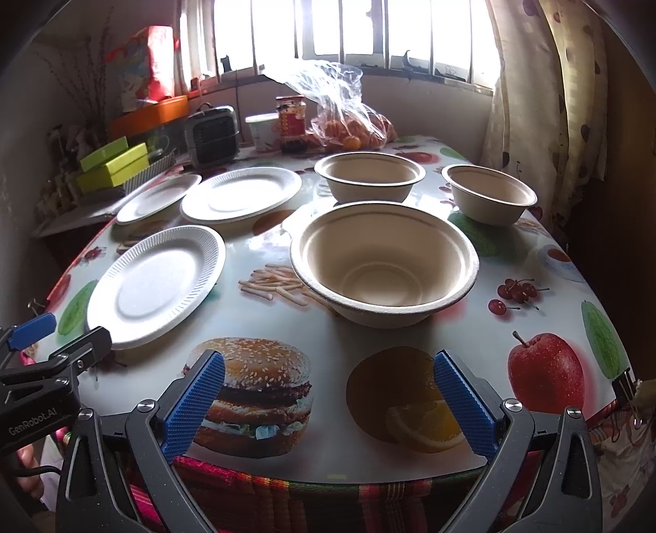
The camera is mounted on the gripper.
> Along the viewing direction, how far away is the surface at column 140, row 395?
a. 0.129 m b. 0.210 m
a
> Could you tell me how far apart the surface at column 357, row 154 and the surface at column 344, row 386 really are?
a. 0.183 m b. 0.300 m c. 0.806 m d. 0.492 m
b
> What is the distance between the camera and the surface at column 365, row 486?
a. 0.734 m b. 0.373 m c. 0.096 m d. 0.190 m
c
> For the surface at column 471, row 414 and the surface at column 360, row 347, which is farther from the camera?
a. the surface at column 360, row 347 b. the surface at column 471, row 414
a
